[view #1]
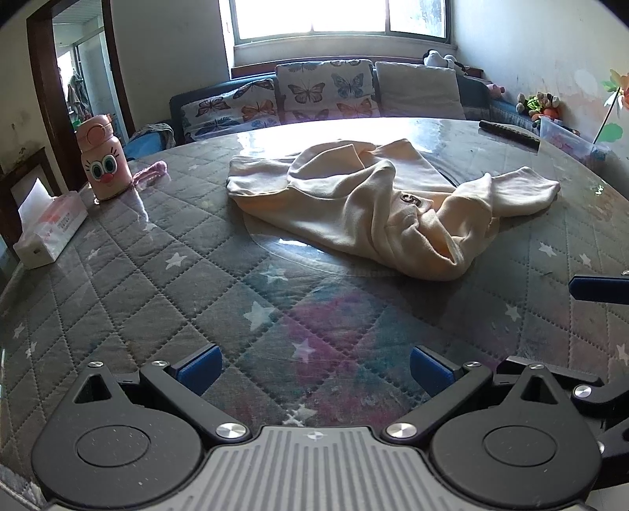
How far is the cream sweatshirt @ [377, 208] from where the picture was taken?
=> about 23.9 cm
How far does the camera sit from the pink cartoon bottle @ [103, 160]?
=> about 36.9 cm
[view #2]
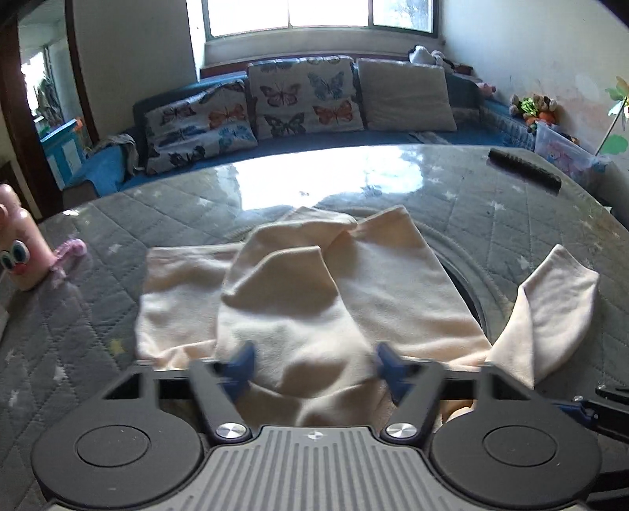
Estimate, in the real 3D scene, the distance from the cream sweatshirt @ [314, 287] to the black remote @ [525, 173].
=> about 49.3 cm
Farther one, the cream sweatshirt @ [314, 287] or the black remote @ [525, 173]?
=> the black remote
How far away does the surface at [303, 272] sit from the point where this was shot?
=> about 24.1 cm
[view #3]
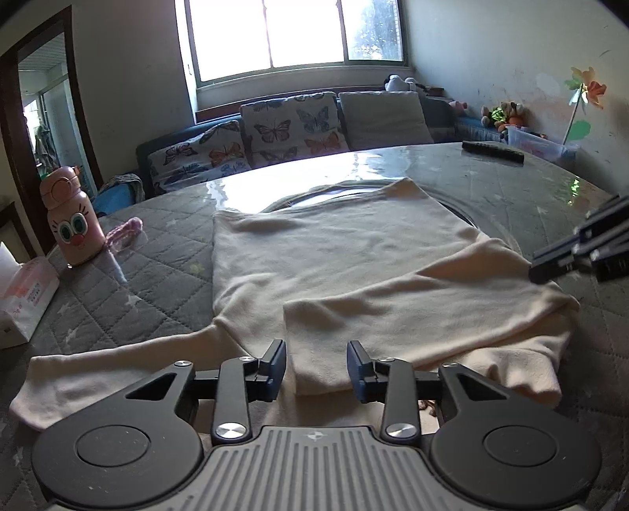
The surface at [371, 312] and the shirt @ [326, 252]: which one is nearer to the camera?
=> the surface at [371, 312]
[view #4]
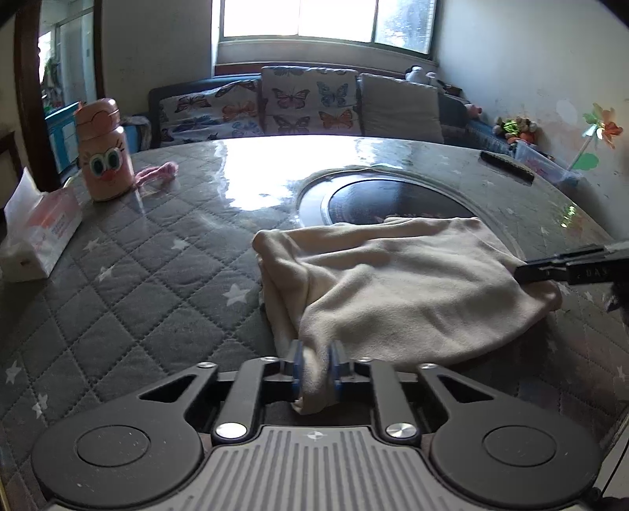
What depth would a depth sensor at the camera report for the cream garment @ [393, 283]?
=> about 21.7 cm
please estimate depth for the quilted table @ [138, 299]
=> about 22.6 cm
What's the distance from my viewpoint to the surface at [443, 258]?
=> about 24.4 cm
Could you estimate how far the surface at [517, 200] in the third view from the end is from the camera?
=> about 36.2 cm
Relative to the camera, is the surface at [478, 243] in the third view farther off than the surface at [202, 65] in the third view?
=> no
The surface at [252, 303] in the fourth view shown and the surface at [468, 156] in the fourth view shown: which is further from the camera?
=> the surface at [468, 156] in the fourth view shown
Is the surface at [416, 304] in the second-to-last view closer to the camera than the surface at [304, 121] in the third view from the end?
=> yes
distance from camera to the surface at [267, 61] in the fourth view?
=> about 196.4 cm
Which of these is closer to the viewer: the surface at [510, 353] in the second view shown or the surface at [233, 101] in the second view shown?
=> the surface at [510, 353] in the second view shown
